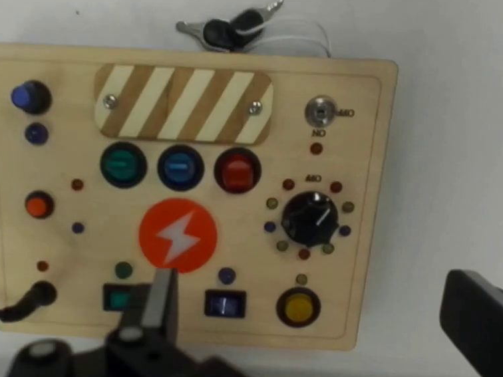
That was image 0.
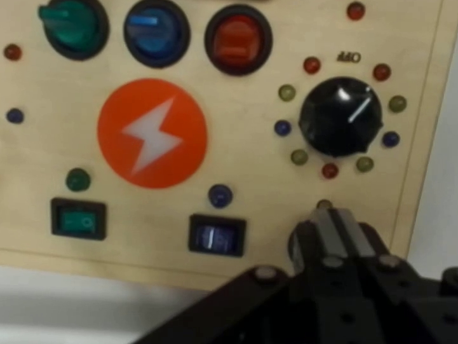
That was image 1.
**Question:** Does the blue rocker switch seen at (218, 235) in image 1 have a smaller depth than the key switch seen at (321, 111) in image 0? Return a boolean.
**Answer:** True

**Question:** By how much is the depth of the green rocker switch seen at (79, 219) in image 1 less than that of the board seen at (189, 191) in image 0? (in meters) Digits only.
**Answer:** 0.061

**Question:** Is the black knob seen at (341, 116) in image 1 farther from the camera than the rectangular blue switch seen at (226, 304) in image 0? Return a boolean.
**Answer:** False

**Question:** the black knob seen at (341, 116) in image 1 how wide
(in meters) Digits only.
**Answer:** 0.026

